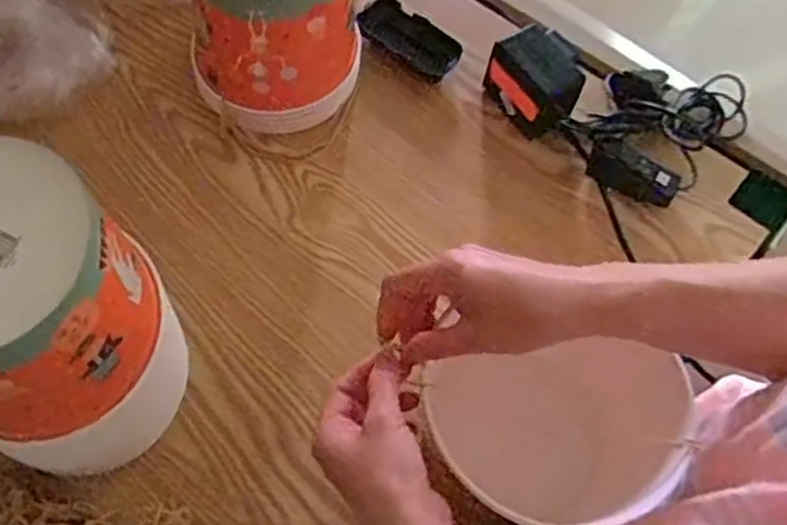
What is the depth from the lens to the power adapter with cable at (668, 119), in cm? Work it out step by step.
Opposite edges: (556, 128), (746, 127)
Physical span across the line of sight ~ 17.4 cm
Apparent span = sqrt((746 - 556)**2 + (128 - 127)**2) = 190 px
Focal length ~ 740 px
Depth = focal length * physical span / apparent span = 740 * 17.4 / 190 = 67.8 cm
